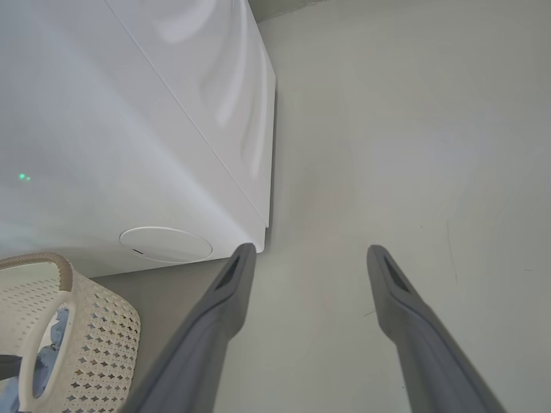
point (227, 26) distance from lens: 39 centimeters
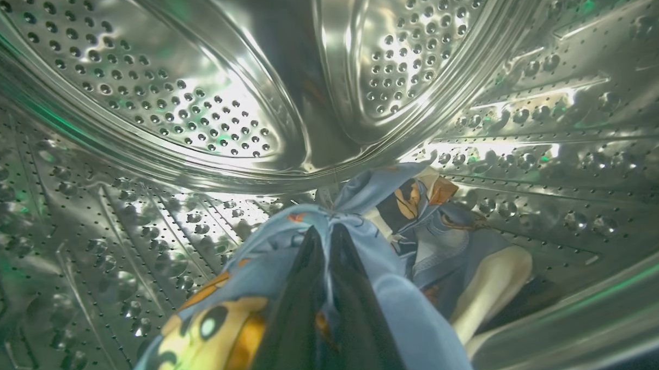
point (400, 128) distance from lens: 33 centimeters
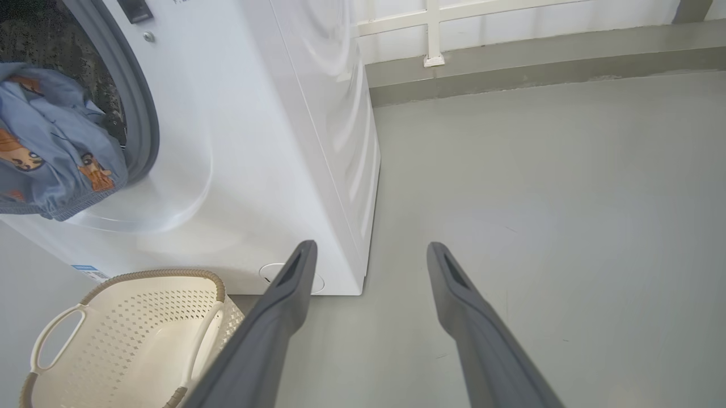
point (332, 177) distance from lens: 36 centimeters
